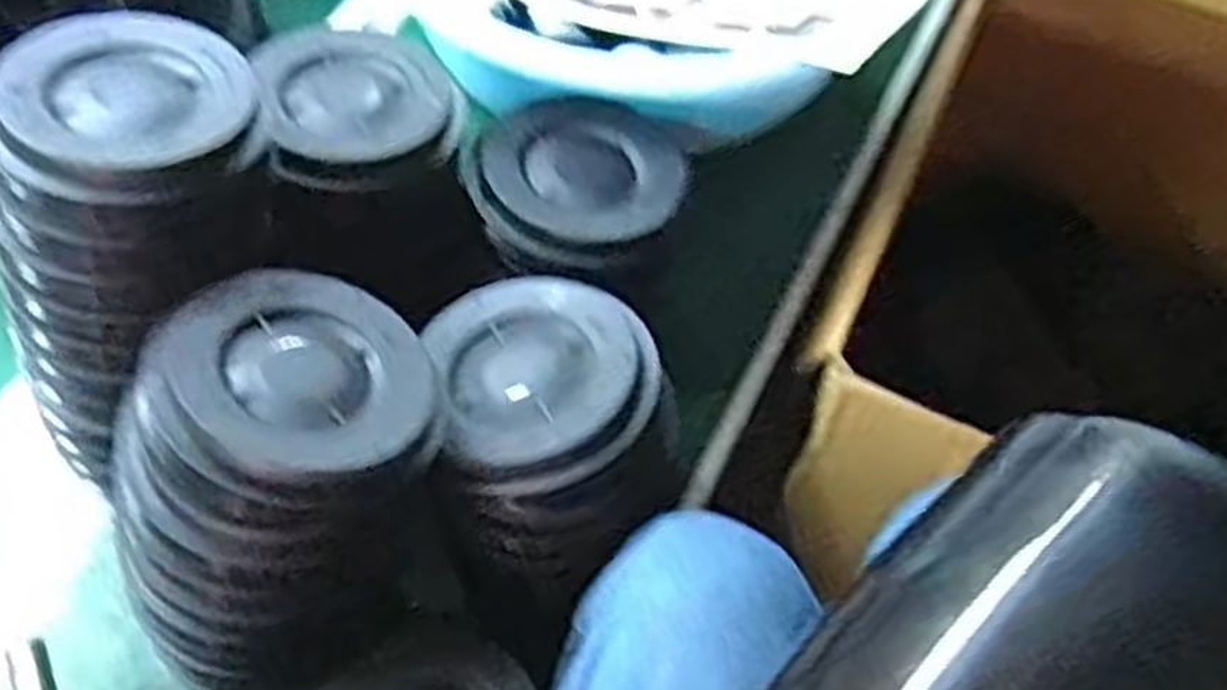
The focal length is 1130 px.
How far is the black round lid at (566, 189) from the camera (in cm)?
59.7
